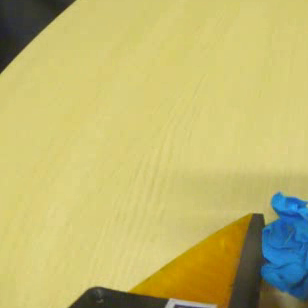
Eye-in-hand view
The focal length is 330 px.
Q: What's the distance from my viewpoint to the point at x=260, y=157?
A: approximately 0.196 m
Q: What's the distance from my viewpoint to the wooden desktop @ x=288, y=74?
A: approximately 0.226 m
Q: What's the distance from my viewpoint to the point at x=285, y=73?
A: approximately 0.228 m
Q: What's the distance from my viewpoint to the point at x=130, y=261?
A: approximately 0.191 m
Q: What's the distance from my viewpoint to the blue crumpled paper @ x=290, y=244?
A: approximately 0.116 m
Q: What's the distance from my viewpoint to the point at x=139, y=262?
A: approximately 0.188 m
